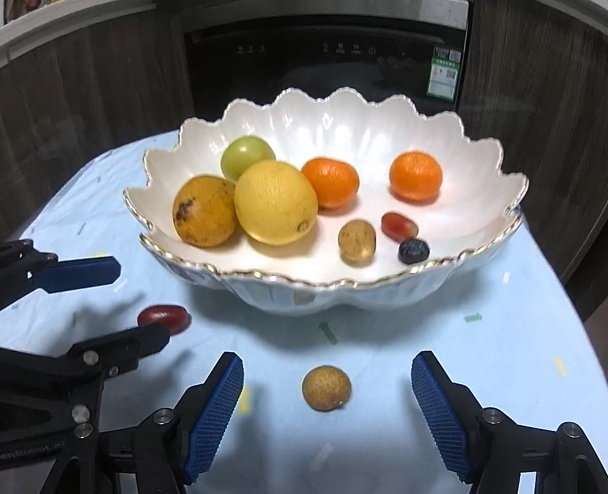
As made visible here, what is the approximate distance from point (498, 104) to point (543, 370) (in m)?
0.404

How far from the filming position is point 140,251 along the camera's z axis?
22.6 centimetres

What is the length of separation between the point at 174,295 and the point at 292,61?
481 millimetres

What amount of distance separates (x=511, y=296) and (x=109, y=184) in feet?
1.422

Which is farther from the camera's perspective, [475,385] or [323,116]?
[323,116]

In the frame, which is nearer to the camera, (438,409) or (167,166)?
(438,409)

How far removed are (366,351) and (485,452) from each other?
10.0 centimetres

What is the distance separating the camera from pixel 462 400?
2.98 inches

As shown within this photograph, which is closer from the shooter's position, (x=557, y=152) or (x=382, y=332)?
(x=382, y=332)

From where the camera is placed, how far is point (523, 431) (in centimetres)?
5.6

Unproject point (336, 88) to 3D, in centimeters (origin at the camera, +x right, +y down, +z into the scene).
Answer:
(5.2, -28.5, 48.1)

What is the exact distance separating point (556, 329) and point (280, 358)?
7.18 inches

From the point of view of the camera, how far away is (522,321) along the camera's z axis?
0.501 feet

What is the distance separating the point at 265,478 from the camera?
10.6 centimetres

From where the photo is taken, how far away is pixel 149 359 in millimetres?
154

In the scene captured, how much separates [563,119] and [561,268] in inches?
11.89

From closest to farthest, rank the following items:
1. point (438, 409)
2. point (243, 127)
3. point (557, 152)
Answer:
point (438, 409)
point (243, 127)
point (557, 152)

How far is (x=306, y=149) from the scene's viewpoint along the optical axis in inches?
11.93

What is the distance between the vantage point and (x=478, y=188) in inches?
7.98

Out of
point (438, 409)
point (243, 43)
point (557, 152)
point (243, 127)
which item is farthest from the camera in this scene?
point (243, 43)

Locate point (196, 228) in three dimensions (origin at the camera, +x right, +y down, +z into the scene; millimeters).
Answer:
(-66, -12, 177)

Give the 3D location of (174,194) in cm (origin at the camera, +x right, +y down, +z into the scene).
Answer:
(-10.1, -4.2, 21.7)

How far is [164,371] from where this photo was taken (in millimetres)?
149
